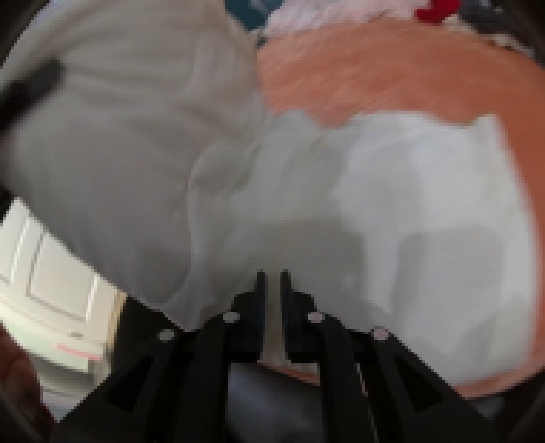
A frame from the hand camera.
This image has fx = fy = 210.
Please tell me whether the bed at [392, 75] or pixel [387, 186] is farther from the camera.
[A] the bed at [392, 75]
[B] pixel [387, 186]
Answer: [A] the bed at [392, 75]
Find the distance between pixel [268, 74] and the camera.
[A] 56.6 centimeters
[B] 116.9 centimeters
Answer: [A] 56.6 centimeters
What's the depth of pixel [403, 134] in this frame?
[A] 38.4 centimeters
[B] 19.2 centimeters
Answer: [B] 19.2 centimeters
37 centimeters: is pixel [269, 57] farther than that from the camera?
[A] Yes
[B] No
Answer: [A] Yes
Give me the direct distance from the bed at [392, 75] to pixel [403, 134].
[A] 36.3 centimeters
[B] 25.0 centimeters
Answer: [B] 25.0 centimeters
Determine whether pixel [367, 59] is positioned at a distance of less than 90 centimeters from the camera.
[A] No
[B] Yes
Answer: [B] Yes
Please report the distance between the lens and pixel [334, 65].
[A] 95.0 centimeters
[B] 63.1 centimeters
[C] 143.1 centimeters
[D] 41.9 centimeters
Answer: [D] 41.9 centimeters
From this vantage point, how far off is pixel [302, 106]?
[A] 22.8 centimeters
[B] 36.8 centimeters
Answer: [B] 36.8 centimeters
